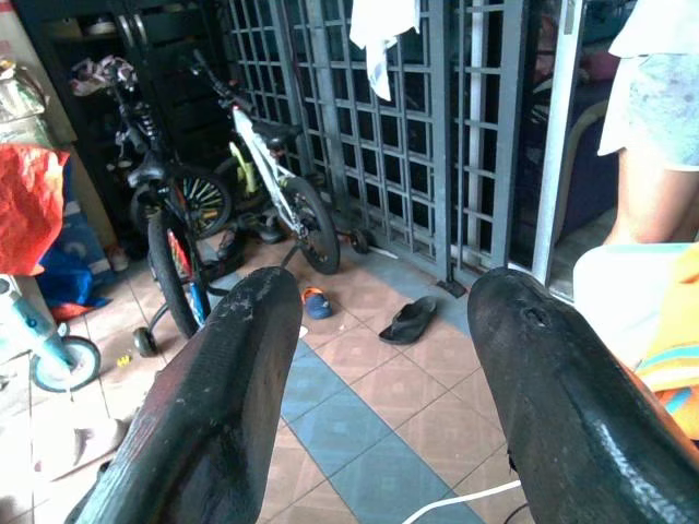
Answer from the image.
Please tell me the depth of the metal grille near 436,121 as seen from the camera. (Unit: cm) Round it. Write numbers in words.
one hundred ten centimetres
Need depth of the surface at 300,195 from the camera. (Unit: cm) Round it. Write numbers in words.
one hundred thirty-six centimetres
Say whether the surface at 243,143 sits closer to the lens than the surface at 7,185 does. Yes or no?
no
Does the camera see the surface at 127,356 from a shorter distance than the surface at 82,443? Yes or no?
no
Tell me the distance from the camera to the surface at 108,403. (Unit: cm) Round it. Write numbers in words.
one hundred eleven centimetres
